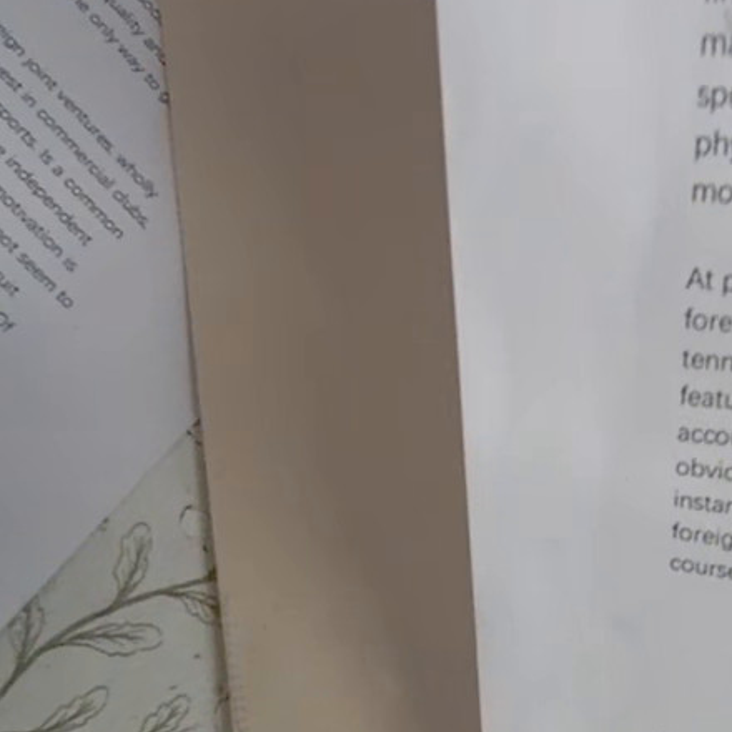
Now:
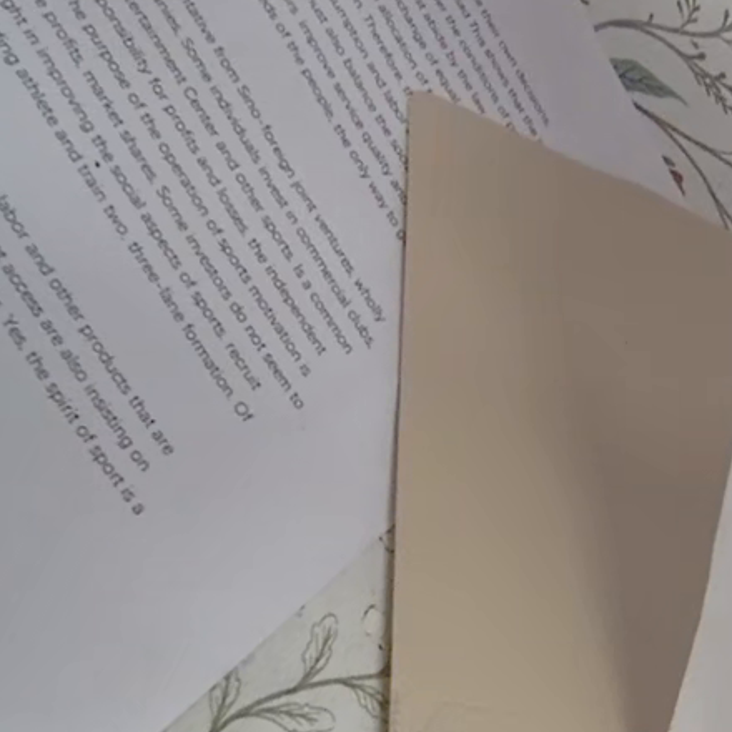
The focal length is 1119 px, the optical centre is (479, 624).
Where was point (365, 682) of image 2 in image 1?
[191, 589]
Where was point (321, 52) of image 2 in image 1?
out of view
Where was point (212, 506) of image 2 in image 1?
out of view
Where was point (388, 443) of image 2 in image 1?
[180, 329]
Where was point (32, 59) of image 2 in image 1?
out of view
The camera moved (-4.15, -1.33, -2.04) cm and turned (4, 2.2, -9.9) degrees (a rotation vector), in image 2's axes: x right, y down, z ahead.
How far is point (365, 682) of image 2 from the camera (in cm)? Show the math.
Same point in image 1: (191, 589)
Lens distortion: small
With the camera's turn undone = (191, 589) rotated by (-4, -2.2, 9.9) degrees = (149, 614)
Shift in x = 149 - 365 = -216 px
Pixels from centre = 149 - 479 = -330 px
Depth = (focal length * move right - pixels from centre * move ahead) / shift = (1119 * (-4.15) - (-330) * (-2.04)) / (-216) = (-4643.85 - 673.2) / (-216) = -5317.05 / (-216) = 24.6 cm
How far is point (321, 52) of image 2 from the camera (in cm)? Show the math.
Same point in image 1: out of view, so can't triangulate
Estimated depth ≈ 26.5 cm
